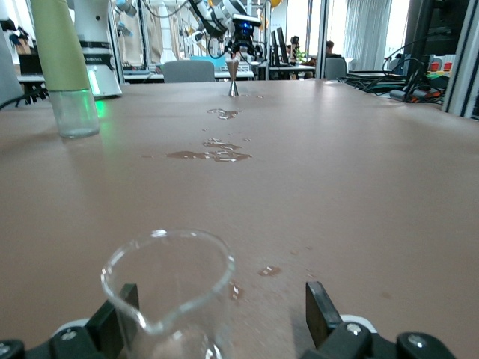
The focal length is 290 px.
- how do i move the hand so it points straight at the pouring lip, left/right and up/down
[centimetres] Reply in plain English.
- Roughly 3.5 centimetres left and 1.7 centimetres down.
